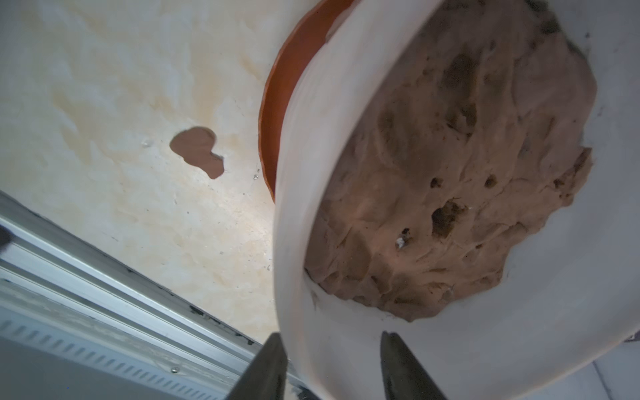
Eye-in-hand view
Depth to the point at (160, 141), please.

18.6 cm

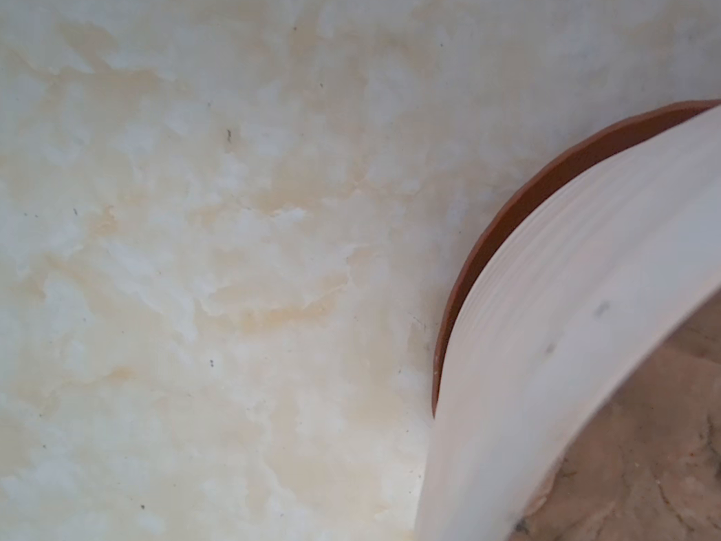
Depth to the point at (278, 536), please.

24.5 cm

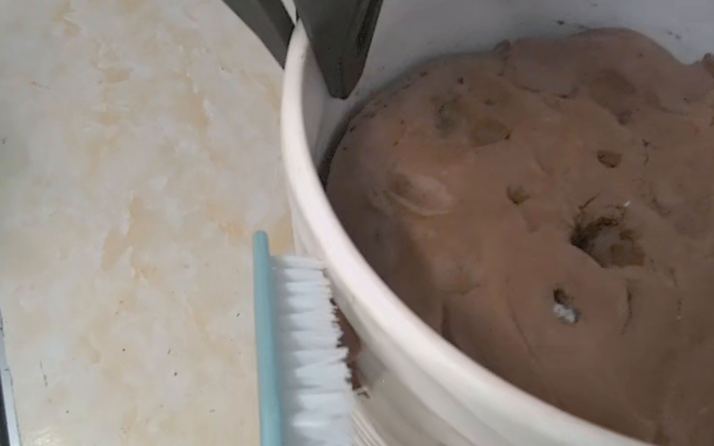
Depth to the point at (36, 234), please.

34.0 cm

